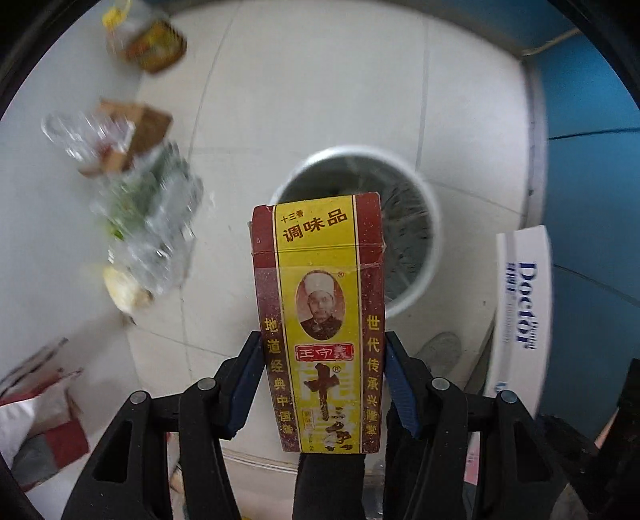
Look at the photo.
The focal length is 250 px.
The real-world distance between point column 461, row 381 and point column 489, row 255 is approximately 43.8 centimetres.
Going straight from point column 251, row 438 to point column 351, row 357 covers 96.3 centimetres.
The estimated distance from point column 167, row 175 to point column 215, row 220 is 17.8 centimetres.
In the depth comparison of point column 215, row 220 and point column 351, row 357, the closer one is point column 351, row 357.
